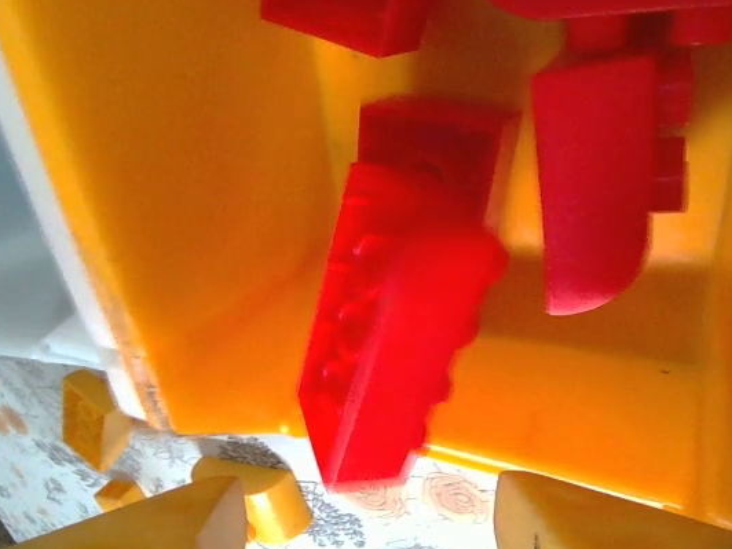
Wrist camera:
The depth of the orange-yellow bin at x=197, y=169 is one hundred thirteen millimetres.
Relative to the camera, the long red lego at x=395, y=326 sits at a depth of ninety-five millimetres.
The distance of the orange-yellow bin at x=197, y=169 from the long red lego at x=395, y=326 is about fifty-four millimetres.
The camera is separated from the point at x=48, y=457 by three hundred ninety-nine millimetres.
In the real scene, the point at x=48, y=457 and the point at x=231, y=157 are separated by three hundred eighty-six millimetres, point to point.
